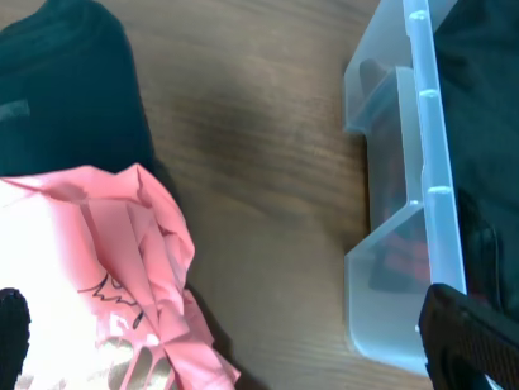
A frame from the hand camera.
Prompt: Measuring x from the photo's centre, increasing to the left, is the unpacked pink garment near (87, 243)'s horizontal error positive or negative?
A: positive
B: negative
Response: A

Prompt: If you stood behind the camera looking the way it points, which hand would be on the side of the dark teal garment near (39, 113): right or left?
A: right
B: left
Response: B

